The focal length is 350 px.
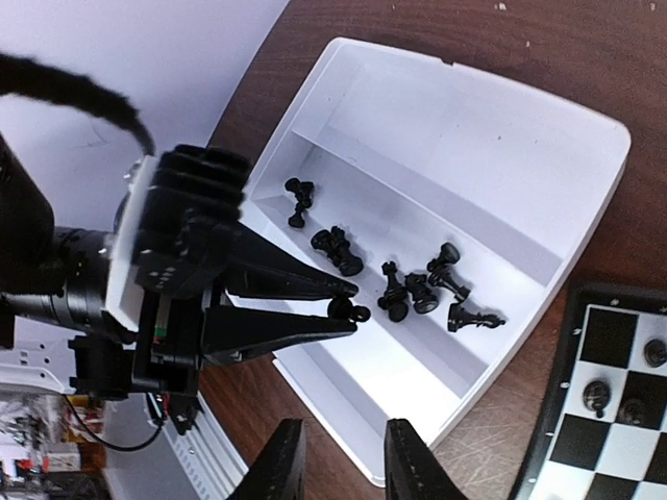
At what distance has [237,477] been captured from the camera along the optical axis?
33.4cm

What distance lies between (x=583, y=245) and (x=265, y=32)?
0.533 meters

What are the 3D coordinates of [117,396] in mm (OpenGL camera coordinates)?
(-281, -189, -361)

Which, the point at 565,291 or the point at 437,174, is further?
the point at 437,174

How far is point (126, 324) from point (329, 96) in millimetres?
283

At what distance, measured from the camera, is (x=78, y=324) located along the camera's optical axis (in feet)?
0.467

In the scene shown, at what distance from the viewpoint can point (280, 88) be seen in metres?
0.417

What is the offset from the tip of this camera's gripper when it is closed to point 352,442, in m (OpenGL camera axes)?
(0.008, -0.082, -0.130)

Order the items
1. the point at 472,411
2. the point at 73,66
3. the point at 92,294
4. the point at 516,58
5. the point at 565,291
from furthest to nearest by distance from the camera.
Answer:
the point at 73,66 → the point at 516,58 → the point at 472,411 → the point at 565,291 → the point at 92,294

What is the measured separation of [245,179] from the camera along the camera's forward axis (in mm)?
86

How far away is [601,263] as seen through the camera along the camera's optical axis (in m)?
0.177

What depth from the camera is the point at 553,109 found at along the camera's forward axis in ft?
0.588

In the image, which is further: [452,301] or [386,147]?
[386,147]

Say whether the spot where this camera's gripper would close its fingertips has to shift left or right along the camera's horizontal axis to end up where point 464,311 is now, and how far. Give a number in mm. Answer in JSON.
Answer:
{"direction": "right", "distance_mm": 79}

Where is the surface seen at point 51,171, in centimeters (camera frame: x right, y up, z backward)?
(-43.6, 11.6, -40.5)

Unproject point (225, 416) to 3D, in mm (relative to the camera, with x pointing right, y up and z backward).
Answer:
(-131, -195, -364)

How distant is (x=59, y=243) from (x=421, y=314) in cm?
22.6

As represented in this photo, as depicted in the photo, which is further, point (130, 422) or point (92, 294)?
point (130, 422)

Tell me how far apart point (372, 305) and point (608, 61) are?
0.265 metres

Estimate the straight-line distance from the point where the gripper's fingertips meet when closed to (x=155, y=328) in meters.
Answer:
0.090

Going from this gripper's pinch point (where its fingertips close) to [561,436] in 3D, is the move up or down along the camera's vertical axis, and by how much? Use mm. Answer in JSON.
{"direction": "down", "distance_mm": 56}

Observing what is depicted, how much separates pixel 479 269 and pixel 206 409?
35.8 centimetres

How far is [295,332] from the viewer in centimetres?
15.7

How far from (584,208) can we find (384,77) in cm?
21.6

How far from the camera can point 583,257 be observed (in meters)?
0.185

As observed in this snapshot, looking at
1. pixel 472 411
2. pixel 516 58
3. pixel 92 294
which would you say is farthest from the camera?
pixel 516 58

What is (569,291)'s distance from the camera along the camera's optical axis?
0.575ft
